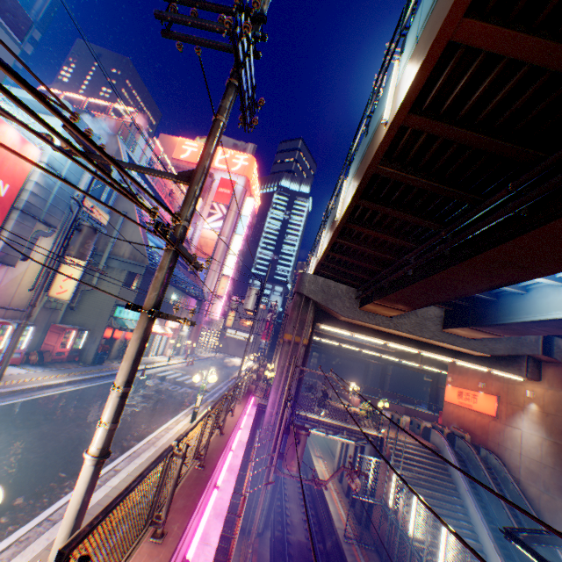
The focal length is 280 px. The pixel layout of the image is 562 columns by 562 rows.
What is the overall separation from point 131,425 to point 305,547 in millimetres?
14877

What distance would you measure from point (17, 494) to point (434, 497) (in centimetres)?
2030

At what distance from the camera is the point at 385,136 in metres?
6.48

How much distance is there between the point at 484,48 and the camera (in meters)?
4.36

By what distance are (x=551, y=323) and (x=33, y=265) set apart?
24.1 meters

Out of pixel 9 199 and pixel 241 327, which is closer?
pixel 9 199

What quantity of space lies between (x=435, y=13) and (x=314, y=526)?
26544 millimetres

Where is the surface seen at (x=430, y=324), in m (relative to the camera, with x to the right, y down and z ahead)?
(9.62, 2.79, 18.06)

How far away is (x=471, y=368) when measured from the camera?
2538 cm

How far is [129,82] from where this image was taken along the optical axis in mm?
64000

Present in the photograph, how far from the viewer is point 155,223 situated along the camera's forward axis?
3096mm

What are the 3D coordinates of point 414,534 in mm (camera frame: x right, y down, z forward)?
(6653, 12587, 13961)

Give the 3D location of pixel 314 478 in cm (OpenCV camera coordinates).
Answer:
(140, 815, 1162)

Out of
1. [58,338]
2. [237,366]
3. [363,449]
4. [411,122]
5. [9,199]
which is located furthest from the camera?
[237,366]

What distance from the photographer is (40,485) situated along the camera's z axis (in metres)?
6.42

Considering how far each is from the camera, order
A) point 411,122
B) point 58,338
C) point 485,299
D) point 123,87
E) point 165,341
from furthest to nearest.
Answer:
1. point 123,87
2. point 165,341
3. point 58,338
4. point 485,299
5. point 411,122

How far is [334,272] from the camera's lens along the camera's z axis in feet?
58.5

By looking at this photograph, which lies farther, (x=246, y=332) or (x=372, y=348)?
(x=246, y=332)

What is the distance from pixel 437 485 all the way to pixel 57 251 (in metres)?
24.8

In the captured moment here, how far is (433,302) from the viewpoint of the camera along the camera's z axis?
1284 centimetres

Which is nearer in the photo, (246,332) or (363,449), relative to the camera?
(363,449)

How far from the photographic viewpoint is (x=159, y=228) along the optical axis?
308cm

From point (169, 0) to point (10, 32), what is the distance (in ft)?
30.2
